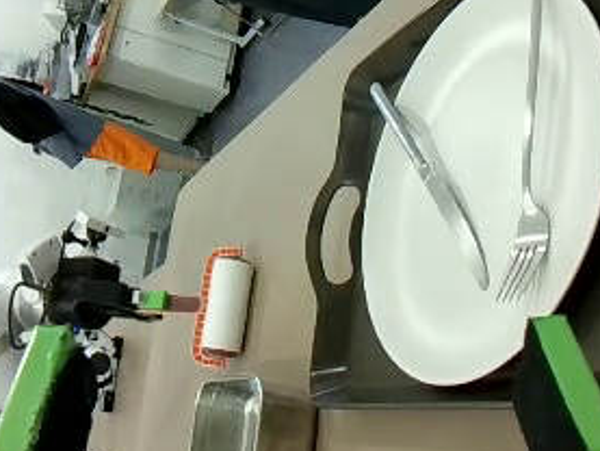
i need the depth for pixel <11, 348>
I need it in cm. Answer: 95.2 cm
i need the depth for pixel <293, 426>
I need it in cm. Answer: 62.7 cm
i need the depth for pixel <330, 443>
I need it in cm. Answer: 61.8 cm
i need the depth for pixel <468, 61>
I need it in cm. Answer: 50.9 cm
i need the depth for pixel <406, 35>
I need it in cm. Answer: 58.2 cm
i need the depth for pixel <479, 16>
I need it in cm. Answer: 49.6 cm
